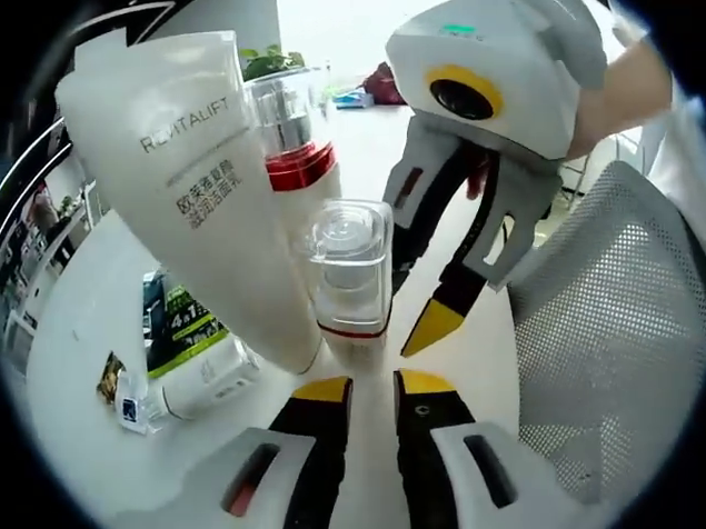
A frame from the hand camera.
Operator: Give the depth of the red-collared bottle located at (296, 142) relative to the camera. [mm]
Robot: It's 85 millimeters away.
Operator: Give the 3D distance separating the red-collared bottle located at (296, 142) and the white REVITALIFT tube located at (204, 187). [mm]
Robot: About 50 millimeters apart.
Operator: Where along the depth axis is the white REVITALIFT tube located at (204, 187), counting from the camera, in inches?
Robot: Depth: 1.9 inches.
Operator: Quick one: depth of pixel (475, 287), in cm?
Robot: Close to 10.4 centimeters.
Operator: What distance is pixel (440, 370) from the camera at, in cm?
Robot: Roughly 14.6 centimeters.
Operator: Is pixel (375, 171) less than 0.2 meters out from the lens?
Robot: nope
